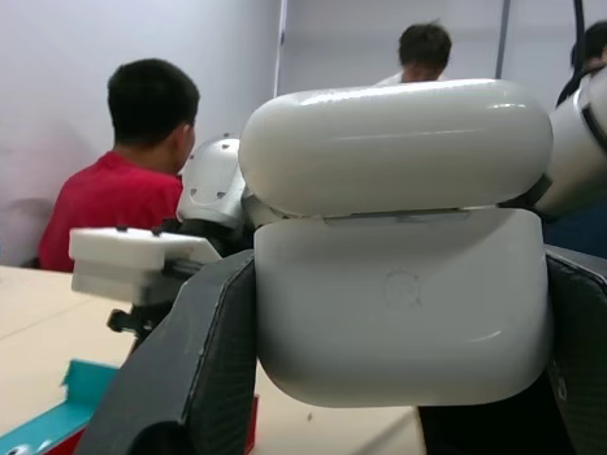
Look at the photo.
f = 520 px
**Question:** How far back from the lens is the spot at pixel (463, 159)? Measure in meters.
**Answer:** Approximately 0.08 m.

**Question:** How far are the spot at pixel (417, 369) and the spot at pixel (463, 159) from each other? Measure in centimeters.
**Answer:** Approximately 3 cm.

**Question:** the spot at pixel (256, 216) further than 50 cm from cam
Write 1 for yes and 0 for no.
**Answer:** 0

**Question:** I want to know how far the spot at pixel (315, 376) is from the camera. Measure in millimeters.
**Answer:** Approximately 86 mm.

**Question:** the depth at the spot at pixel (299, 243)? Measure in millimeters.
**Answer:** Approximately 90 mm.

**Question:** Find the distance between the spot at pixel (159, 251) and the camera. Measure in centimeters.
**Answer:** Approximately 23 cm.

